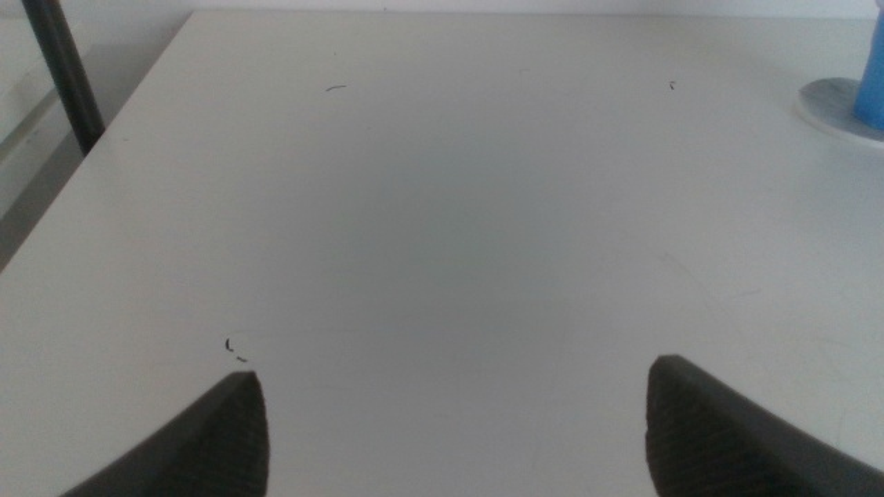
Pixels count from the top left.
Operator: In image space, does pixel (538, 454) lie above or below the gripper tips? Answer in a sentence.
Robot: Pixel (538, 454) appears below the gripper tips in the photo.
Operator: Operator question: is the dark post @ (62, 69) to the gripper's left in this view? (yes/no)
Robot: Yes
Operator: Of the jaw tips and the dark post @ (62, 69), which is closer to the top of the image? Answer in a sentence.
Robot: The dark post @ (62, 69) is nearer the top of the image than the jaw tips.
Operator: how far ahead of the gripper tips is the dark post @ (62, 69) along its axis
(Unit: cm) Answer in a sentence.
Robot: The remaining forward travel before the fingers are even with the dark post @ (62, 69) is 30.0 cm.
